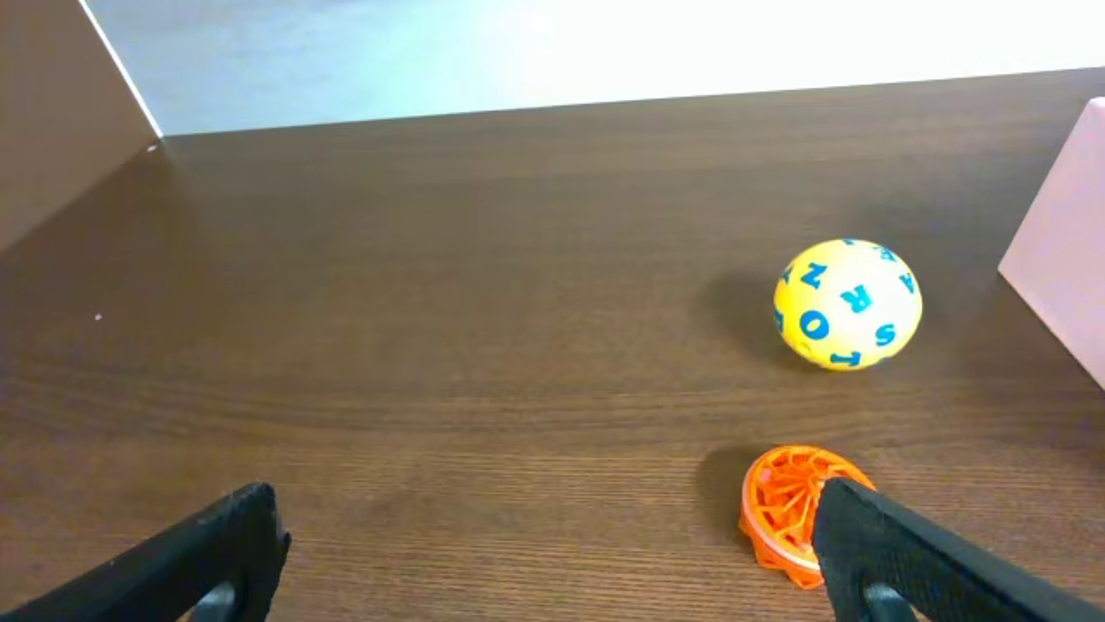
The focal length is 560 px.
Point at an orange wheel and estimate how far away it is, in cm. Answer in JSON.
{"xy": [793, 507], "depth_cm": 21.4}
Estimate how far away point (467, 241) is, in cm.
42.0
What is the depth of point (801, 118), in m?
0.510
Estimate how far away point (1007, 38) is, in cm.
51.3
